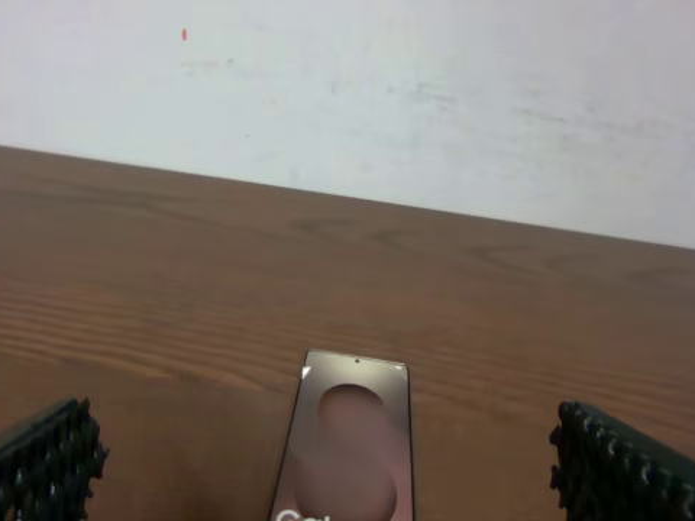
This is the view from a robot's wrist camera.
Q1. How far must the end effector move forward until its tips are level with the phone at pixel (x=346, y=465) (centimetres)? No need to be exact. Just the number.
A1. 12

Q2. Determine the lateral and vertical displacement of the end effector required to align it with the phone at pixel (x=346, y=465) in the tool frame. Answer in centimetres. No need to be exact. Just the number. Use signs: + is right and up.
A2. [1, -16]

